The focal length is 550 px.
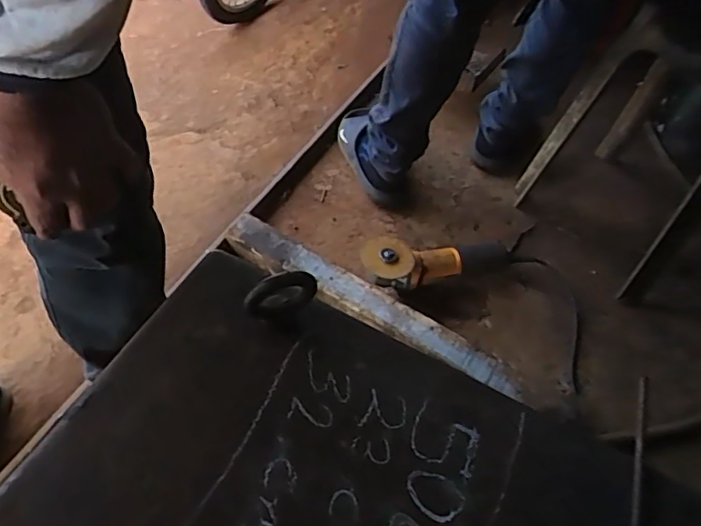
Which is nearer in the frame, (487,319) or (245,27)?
(487,319)

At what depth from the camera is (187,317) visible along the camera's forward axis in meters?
0.306

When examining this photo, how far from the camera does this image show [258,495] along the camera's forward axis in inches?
10.29

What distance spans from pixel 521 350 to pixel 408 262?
0.276m

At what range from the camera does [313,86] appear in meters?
1.354

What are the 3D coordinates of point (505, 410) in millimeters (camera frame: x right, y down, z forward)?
(87, 82, 306)

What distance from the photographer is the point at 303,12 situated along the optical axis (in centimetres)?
160.7

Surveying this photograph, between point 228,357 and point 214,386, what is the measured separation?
0.018m

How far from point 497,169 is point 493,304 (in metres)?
0.353

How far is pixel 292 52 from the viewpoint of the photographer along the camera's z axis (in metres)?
1.458

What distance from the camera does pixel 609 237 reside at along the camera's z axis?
116.6cm

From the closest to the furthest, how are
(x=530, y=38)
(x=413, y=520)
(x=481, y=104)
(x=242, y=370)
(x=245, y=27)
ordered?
(x=413, y=520) < (x=242, y=370) < (x=530, y=38) < (x=481, y=104) < (x=245, y=27)

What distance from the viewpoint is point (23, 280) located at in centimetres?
96.8

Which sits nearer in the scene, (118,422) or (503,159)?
(118,422)

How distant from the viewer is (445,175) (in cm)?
121.9

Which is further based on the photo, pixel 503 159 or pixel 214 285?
pixel 503 159

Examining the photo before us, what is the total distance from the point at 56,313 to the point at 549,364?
31.28 inches

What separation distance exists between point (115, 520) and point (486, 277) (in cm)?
86.8

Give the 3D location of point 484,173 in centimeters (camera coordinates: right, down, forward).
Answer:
(30.6, -20.3, 124.7)

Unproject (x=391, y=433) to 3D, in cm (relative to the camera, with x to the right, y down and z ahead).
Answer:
(2.2, 8.9, 28.9)

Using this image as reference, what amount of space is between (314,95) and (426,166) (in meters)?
0.327

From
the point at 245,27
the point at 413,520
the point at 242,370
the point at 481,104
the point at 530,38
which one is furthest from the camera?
the point at 245,27

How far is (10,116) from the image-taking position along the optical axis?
387 mm
